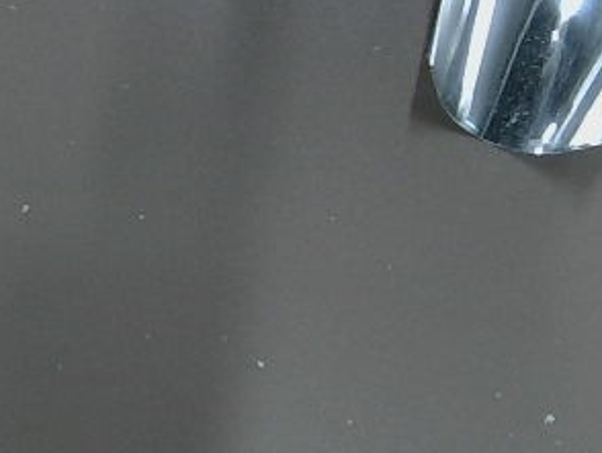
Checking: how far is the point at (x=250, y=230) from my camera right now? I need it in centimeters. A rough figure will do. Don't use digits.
Thirty-five centimetres
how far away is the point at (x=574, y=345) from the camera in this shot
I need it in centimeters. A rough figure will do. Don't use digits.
Thirty-five centimetres
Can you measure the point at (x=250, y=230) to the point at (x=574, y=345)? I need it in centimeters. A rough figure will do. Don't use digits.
Twelve centimetres
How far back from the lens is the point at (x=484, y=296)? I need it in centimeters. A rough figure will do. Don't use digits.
Thirty-five centimetres
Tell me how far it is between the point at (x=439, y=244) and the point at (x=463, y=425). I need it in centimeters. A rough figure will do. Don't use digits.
Six centimetres
